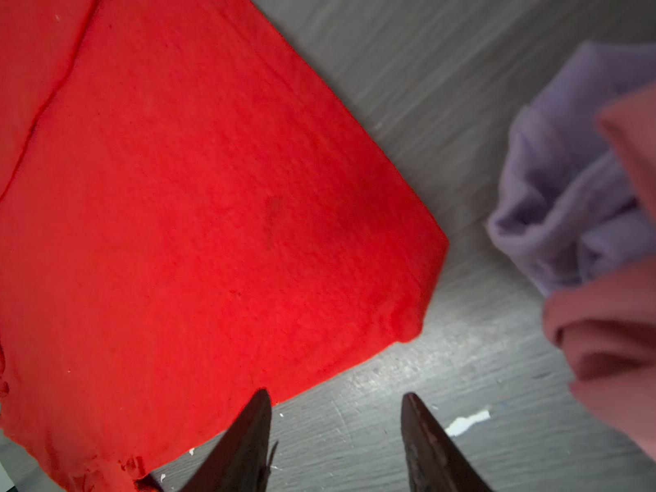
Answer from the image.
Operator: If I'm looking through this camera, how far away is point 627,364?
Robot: 6.3 cm
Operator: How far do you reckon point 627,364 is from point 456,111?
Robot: 9.0 cm
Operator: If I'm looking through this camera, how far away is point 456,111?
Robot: 10.7 cm
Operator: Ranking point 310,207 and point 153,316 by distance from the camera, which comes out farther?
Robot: Point 153,316
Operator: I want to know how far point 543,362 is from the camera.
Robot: 11.3 cm
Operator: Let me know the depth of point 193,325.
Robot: 20.6 cm
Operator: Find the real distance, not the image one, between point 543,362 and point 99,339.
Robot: 35.0 cm
